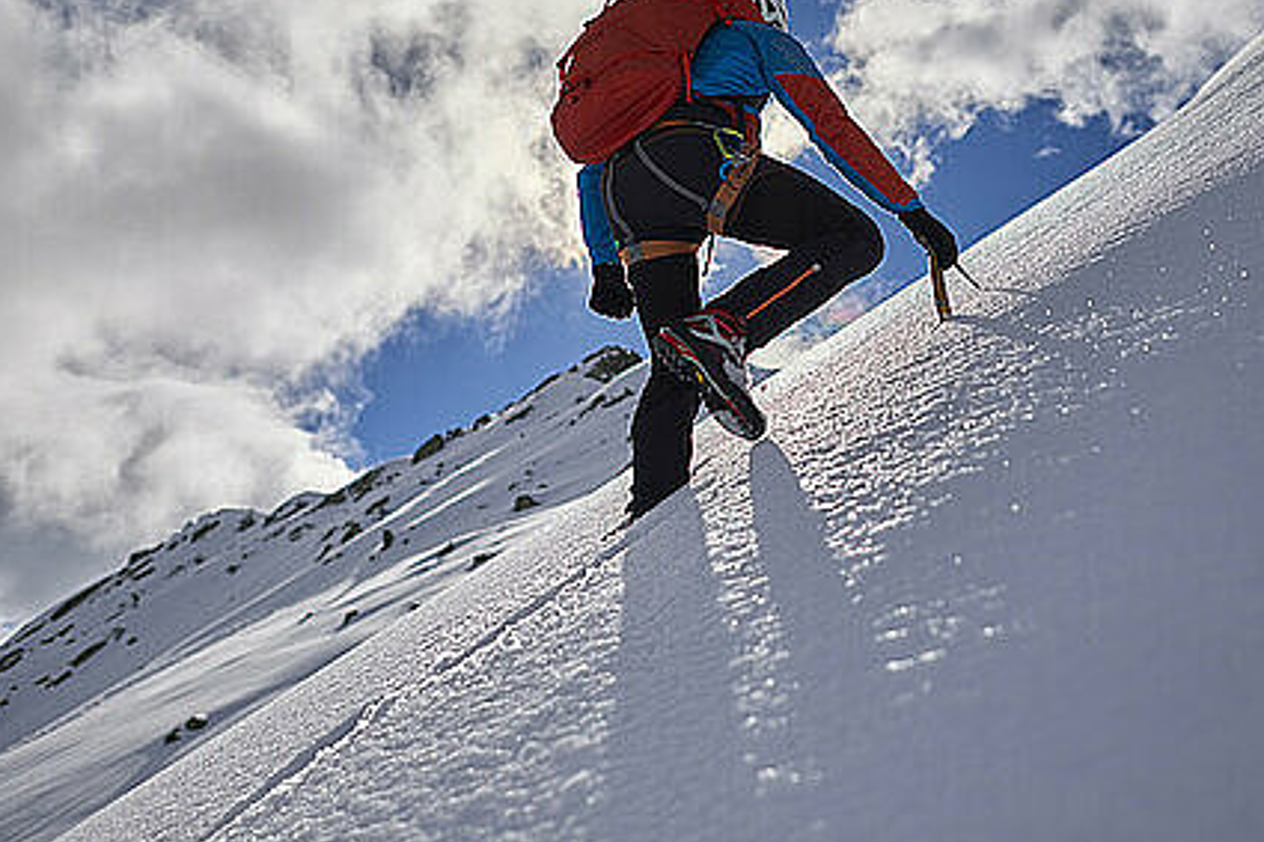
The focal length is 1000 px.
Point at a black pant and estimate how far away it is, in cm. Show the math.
Position in the image: (759, 299)
Edges: (637, 501), (762, 156)
Span in pixels = √((762 - 637)² + (501 - 156)²) = 367 px
Real span ≈ 87.1 cm
Distance = focal length · real span / span in pixels = 1000 · 87.1 / 367 = 237.3 cm
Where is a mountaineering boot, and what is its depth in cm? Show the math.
Position in the image: (715, 367)
Edges: (685, 319), (756, 438)
Span in pixels = √((756 - 685)² + (438 - 319)²) = 139 px
Real span ≈ 30.4 cm
Distance = focal length · real span / span in pixels = 1000 · 30.4 / 139 = 218.7 cm
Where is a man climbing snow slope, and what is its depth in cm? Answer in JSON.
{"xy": [712, 194], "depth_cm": 236.1}
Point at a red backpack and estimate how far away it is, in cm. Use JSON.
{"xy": [637, 58], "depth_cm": 236.7}
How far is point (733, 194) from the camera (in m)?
2.382
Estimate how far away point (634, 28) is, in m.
2.387
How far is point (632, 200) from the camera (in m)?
2.384
